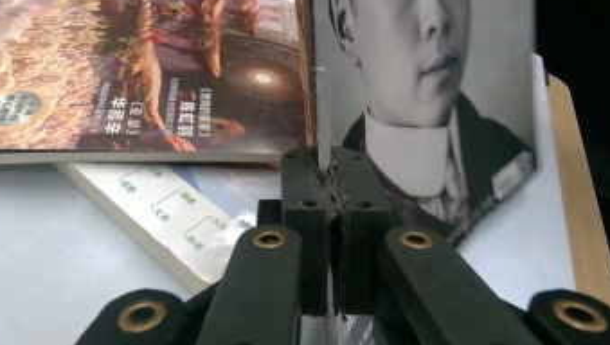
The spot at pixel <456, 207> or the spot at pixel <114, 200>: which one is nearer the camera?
the spot at pixel <114, 200>
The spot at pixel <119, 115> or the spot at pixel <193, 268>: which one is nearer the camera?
the spot at pixel <193, 268>
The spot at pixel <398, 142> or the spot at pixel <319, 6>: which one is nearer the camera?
the spot at pixel <319, 6>
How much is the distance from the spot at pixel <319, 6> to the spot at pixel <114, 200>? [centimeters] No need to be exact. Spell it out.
twelve centimetres
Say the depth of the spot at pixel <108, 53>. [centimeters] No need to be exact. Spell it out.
twenty-two centimetres
